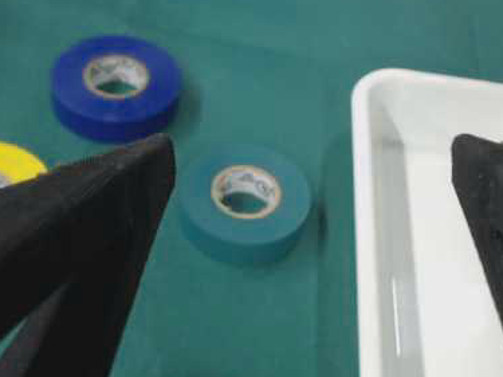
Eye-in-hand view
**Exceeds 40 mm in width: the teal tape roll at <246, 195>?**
yes

